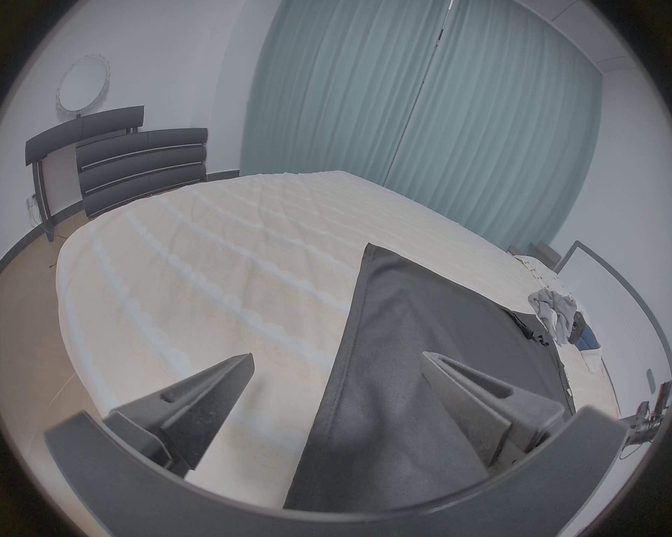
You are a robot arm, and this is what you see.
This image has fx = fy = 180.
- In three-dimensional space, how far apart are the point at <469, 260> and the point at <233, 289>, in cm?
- Roughly 65.8 centimeters in a straight line.
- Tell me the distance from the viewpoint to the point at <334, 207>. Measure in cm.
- Estimated at 49.4 centimeters.
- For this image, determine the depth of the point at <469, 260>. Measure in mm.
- Somewhere near 521 millimeters.
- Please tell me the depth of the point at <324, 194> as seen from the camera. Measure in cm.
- The point at <324, 194> sits about 57.1 centimeters away.
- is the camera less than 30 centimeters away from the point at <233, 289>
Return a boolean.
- true
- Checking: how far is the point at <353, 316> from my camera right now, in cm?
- It's about 20.9 centimeters away.
